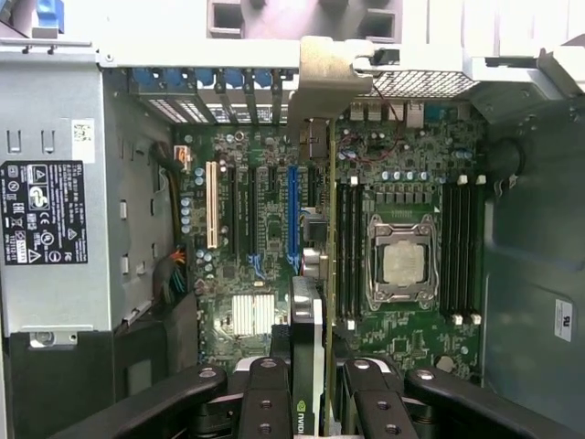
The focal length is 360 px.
camera range gap the surface at (195, 117) over the thin brown-and-black gpu @ (310, 315) (centimetres) = 21
the green motherboard @ (402, 339) depth from viewpoint (centimetres) = 39
the surface at (393, 99) distance to camera (centimetres) = 34
the surface at (95, 32)–the thin brown-and-black gpu @ (310, 315) distance (centimetres) = 39
the surface at (560, 406) camera distance (centimetres) = 28
d(the green motherboard @ (402, 339), the surface at (413, 167)) (centimetres) = 19
range to the surface at (358, 348) (centimetres) = 39
camera depth of the surface at (95, 32) (centimetres) = 36
